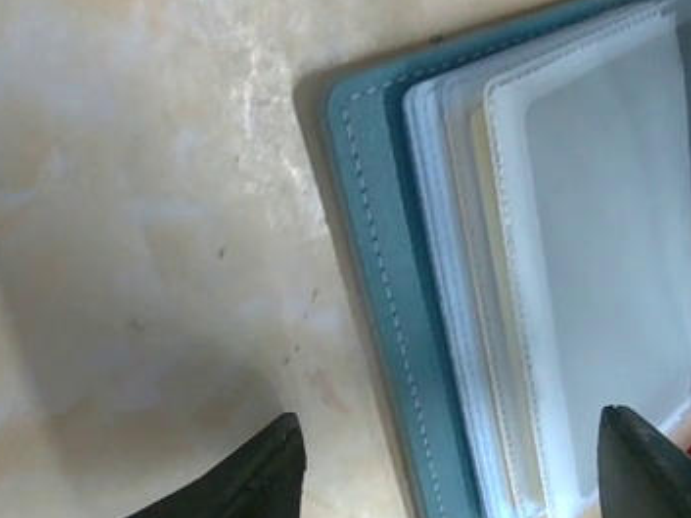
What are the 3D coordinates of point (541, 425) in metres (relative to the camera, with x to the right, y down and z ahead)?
(0.038, 0.032, 0.157)

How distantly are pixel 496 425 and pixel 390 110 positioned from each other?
6.3 centimetres

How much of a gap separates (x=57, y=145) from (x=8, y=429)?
0.043m

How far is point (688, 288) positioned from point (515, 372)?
0.050 metres

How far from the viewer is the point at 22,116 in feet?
0.399

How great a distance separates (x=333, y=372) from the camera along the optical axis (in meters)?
0.155

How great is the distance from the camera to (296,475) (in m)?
0.125

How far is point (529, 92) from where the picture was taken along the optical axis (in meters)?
0.137

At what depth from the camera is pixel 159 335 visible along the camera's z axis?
138mm

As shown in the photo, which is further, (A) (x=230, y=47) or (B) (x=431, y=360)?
(B) (x=431, y=360)

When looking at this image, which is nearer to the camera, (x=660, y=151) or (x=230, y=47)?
(x=230, y=47)

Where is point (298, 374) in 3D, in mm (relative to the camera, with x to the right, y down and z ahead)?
(-8, 21, 152)

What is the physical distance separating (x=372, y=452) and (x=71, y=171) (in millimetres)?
76

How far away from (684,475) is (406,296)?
0.194 feet

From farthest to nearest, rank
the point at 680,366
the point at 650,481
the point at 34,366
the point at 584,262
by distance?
the point at 680,366
the point at 584,262
the point at 34,366
the point at 650,481

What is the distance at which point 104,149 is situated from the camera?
12.7cm

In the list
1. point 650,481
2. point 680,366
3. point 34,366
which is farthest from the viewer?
point 680,366

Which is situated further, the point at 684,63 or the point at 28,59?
the point at 684,63

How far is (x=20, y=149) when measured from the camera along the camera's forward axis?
0.401 feet

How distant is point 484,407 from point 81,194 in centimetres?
7.9

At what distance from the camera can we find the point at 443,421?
6.25 inches

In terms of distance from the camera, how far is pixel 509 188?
13.8 cm

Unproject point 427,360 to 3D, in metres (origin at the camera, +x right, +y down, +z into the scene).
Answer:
(0.015, 0.019, 0.152)
